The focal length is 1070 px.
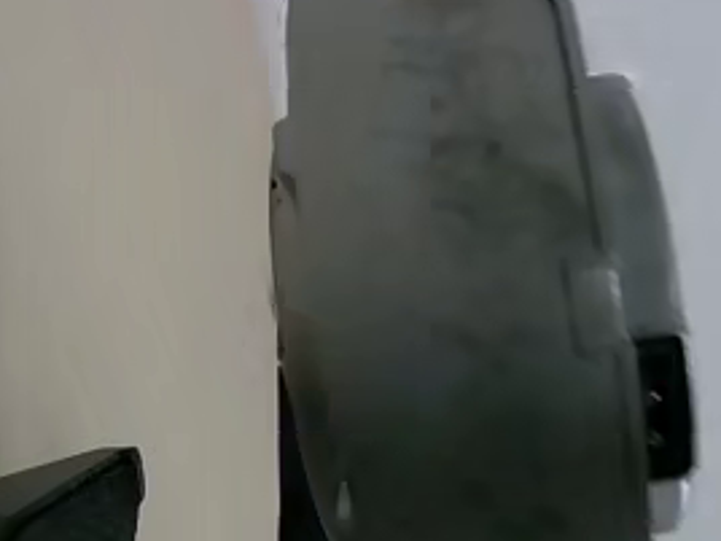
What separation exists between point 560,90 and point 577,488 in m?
0.037

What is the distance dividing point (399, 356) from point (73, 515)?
30 mm

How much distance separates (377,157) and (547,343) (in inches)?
0.95

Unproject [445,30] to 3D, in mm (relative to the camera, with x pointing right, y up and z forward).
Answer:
(9, 24, 109)

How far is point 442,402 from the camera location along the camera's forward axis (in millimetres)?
91

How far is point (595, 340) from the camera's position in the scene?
0.089m

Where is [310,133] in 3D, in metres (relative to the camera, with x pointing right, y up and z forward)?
(-0.005, 0.013, 0.103)

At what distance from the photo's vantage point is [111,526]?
3.71 inches

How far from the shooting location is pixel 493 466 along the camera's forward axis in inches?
3.60

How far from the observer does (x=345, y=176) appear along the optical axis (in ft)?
0.326

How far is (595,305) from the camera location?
0.090 metres

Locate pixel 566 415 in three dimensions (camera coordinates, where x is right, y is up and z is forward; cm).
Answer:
(1.8, -1.3, 9.0)

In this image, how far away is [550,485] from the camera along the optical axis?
92mm

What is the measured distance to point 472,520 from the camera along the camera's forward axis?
0.093m

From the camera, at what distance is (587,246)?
9.1cm
